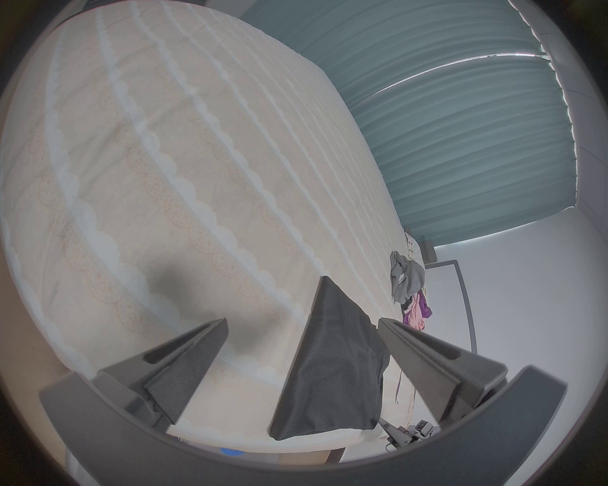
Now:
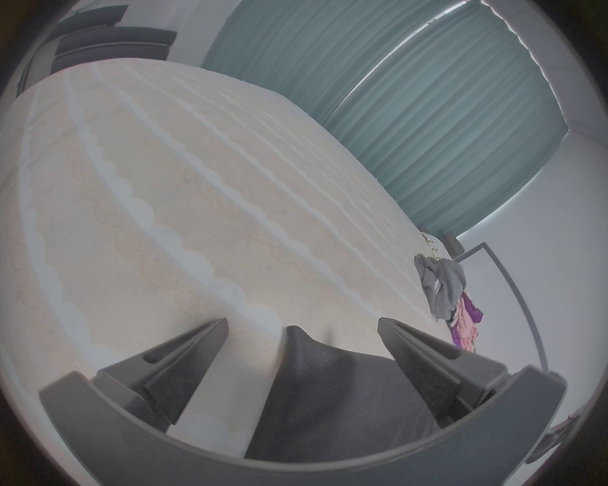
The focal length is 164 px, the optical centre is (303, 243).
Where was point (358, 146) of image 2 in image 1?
[374, 139]
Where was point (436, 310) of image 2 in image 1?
[396, 295]
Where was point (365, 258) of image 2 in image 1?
[360, 244]
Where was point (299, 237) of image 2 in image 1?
[333, 225]
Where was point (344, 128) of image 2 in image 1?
[368, 118]
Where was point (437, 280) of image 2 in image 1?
[403, 274]
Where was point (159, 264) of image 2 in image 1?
[284, 232]
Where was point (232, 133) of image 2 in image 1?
[300, 136]
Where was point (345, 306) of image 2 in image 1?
[347, 269]
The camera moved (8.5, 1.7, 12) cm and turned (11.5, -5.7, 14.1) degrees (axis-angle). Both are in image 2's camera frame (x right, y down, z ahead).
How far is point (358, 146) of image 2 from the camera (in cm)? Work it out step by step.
Same point in image 1: (374, 139)
Lens distortion: too large to triangulate
Depth by eye: about 124.7 cm
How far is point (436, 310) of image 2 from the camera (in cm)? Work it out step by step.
Same point in image 1: (396, 295)
Lens distortion: too large to triangulate
Depth by eye: about 33.6 cm
